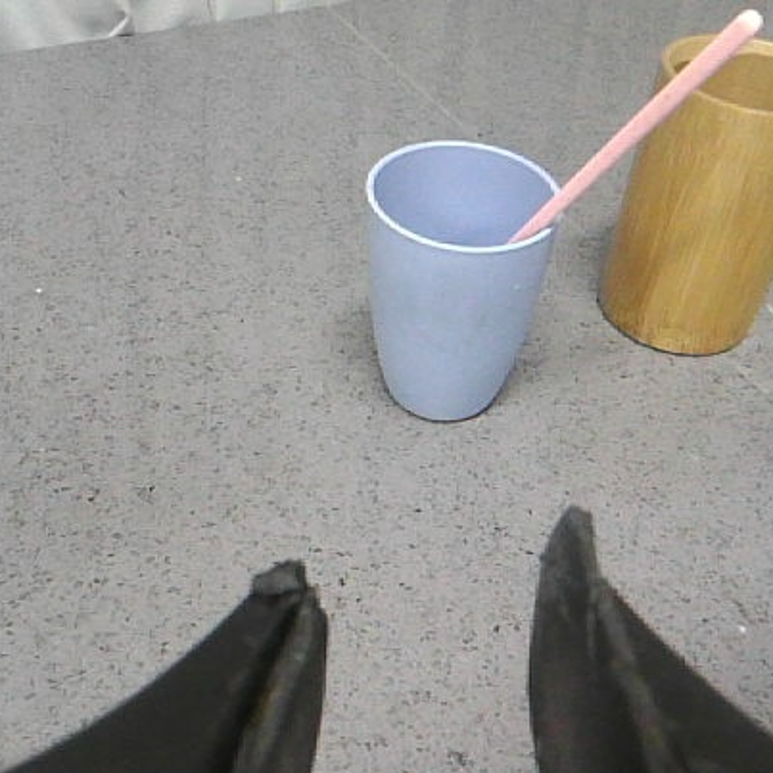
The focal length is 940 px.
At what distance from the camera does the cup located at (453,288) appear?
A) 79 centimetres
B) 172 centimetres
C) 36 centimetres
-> C)
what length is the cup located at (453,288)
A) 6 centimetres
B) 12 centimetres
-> B)
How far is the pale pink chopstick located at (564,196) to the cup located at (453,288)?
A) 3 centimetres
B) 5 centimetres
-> B)
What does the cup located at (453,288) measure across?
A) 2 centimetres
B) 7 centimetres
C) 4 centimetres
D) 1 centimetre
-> B)
